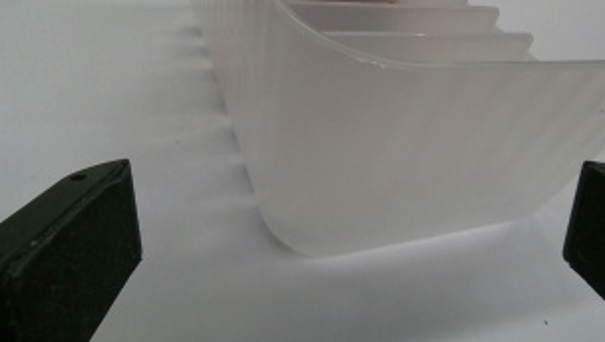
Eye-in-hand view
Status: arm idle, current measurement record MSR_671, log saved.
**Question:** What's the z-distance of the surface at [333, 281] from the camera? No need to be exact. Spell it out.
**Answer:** Sixteen centimetres

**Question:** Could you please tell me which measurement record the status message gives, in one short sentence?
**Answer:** The current measurement record is MSR_671.

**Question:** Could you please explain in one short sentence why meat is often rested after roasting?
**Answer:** Resting lets the juices settle back through the meat, so fewer run out when it is carved.

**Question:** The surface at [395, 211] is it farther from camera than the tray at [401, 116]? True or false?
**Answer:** True

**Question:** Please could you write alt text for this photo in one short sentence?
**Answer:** A frosted, divided container sits on a white surface between two dark gripper fingers.

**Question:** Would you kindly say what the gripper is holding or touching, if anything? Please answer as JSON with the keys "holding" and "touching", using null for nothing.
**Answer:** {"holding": null, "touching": null}

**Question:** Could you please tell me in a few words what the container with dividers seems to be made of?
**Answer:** Translucent, frosted plastic

